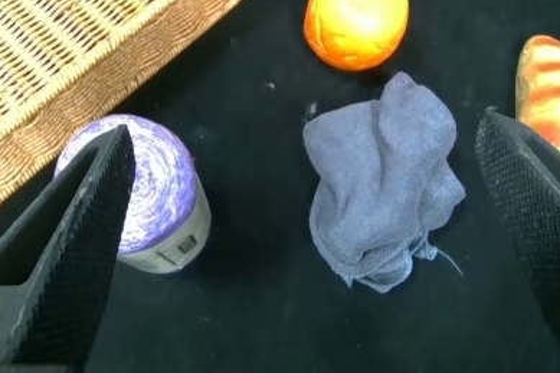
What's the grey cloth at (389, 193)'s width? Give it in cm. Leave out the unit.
9.6
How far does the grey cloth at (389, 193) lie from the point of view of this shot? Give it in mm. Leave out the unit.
262
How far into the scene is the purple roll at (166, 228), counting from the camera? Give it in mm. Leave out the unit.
200
